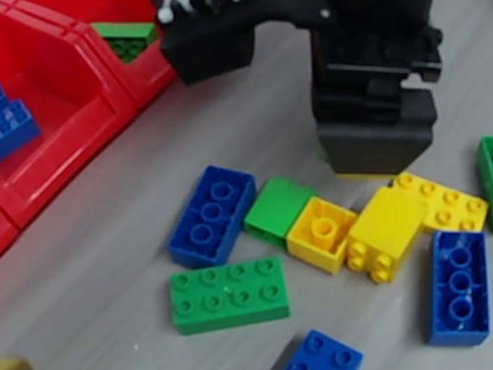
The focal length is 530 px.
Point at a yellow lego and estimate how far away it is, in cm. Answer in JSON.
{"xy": [318, 237], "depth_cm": 29.6}
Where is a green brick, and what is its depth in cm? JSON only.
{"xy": [244, 292], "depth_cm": 27.8}
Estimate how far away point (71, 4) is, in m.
0.48
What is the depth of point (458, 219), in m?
0.30
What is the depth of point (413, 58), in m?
0.24
